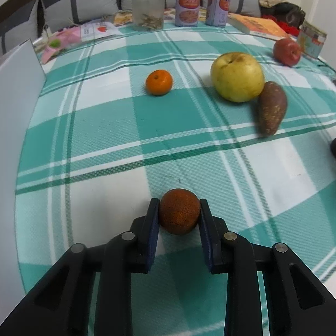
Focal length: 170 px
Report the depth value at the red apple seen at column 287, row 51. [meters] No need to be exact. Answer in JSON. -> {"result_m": 0.24}
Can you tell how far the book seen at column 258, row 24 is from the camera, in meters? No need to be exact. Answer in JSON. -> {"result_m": 0.38}
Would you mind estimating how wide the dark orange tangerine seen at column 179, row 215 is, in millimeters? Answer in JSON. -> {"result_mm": 27}
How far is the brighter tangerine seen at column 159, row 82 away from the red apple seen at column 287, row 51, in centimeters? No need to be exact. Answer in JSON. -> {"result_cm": 29}
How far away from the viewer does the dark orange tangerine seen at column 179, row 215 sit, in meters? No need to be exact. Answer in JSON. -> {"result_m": 0.10}
